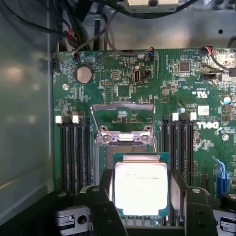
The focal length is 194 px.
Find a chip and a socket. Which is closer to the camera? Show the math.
Chip: at (140, 188), depth ≈ 13.7 cm
Socket: at (126, 148), depth ≈ 23.2 cm
Depths: 13.7 < 23.2
Answer: chip
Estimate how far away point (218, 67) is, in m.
0.229
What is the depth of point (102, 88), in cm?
23.8
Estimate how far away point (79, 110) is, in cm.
24.0
